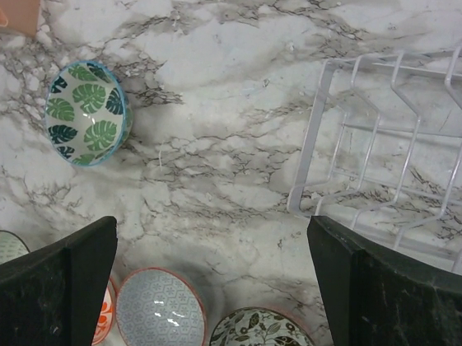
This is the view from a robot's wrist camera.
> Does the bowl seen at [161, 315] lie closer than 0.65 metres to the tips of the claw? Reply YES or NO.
YES
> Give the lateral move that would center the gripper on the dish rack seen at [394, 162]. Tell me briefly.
Roughly 0.173 metres right for the dish rack.
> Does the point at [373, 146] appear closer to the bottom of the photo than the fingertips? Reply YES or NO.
NO.
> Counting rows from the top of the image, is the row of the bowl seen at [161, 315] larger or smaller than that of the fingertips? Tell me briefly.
The row number is larger for the bowl seen at [161, 315].
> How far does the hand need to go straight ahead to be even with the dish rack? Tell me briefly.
Around 0.130 metres forward.
